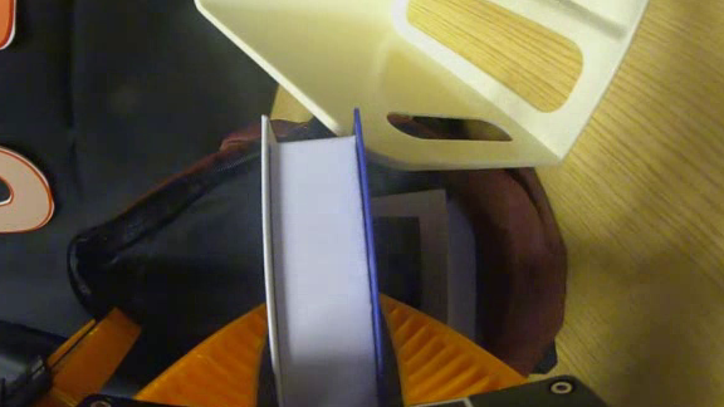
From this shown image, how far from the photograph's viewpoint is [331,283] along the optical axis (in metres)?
0.118

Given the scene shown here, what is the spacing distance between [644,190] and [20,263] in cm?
78.8

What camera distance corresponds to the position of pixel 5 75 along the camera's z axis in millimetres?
300

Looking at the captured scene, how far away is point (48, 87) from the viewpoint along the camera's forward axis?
0.344m

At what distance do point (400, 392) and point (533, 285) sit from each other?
14.9cm

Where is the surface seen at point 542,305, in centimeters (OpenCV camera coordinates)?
(10.3, 7.0, 21.2)

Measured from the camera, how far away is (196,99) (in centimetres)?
47.5

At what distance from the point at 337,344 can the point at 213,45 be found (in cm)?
43.9

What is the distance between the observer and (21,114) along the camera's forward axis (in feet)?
1.141

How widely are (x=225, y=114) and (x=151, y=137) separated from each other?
0.353ft

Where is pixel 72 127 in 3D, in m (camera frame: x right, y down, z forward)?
(-0.351, -0.092, 0.402)

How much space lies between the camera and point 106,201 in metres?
0.518

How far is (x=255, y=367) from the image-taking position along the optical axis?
0.332 feet

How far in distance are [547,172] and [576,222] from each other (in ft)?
0.121

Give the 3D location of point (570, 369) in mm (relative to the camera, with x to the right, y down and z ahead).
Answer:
(126, 118, 203)

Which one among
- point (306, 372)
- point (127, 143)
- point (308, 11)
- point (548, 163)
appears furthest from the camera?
point (127, 143)

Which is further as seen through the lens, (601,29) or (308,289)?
(601,29)

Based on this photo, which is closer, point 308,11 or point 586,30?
point 586,30

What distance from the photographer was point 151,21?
1.178ft

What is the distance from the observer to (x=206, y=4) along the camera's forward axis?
194 millimetres

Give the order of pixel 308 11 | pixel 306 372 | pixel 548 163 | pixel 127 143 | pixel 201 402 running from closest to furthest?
pixel 201 402 → pixel 306 372 → pixel 548 163 → pixel 308 11 → pixel 127 143

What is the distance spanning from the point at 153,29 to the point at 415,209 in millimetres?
355

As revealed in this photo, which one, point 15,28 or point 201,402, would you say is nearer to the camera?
point 201,402
